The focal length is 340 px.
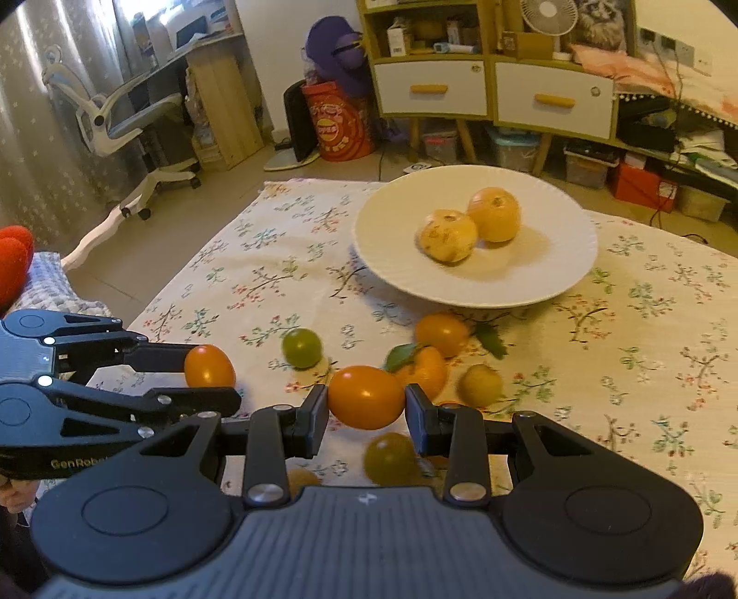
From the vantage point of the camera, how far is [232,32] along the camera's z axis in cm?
117.2

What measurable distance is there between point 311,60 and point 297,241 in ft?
3.35

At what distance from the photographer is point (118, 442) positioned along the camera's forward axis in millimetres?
94

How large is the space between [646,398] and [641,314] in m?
0.08

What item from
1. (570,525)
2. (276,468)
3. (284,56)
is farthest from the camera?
(284,56)

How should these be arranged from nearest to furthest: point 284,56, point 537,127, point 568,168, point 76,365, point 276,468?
1. point 276,468
2. point 76,365
3. point 537,127
4. point 568,168
5. point 284,56

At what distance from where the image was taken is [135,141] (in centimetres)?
140.4

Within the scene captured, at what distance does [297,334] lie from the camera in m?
0.24

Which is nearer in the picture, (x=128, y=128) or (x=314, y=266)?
(x=314, y=266)

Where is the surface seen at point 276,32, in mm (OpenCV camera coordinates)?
(-411, -1297, 1145)

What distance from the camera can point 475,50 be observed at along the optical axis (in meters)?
0.75

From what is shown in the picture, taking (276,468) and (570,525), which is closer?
(570,525)

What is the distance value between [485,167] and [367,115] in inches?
42.38

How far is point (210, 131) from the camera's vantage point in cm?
142.2

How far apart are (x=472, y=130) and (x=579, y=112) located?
0.39 m

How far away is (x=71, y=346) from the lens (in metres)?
0.13

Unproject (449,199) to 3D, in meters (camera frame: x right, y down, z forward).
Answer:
(0.086, -0.116, 0.329)

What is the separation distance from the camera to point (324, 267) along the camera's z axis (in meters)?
0.32

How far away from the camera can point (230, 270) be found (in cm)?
34.6

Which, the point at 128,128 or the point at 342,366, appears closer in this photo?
the point at 342,366

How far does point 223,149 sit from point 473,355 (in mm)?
1736

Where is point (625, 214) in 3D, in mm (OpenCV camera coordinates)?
(781, -298, 784)

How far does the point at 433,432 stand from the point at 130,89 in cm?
193.7
